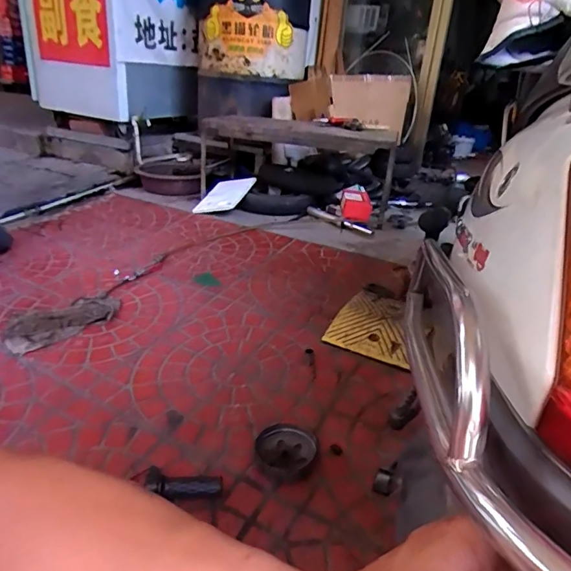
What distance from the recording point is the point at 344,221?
1.949 meters

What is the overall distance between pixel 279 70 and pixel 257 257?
49.71 inches

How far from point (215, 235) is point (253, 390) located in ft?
2.944

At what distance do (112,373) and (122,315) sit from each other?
24.8 cm

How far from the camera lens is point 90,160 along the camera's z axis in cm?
246.5

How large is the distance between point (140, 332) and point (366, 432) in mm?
659

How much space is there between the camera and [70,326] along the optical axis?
123.1cm

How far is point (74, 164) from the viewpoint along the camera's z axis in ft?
8.285

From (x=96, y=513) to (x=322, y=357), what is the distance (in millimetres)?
943

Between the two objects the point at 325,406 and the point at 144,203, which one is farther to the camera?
the point at 144,203

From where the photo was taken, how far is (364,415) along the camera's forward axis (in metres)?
1.009

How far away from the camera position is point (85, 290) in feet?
4.638

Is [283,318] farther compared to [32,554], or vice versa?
[283,318]

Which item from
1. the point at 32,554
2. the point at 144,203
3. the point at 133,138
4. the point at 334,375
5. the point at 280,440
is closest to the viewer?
the point at 32,554

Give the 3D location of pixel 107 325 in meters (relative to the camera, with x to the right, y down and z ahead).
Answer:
(-0.483, 0.108, 1.257)

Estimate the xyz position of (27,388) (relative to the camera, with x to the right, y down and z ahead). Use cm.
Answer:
(-58.8, 23.4, 105.8)

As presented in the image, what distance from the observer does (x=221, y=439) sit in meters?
0.924

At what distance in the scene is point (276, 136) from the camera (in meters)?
1.973

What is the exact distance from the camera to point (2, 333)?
1219 mm

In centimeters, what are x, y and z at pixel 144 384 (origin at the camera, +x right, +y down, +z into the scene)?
(-32.9, 23.1, 107.9)

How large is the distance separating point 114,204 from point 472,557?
80.44 inches

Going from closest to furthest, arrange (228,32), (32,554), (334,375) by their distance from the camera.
(32,554), (334,375), (228,32)
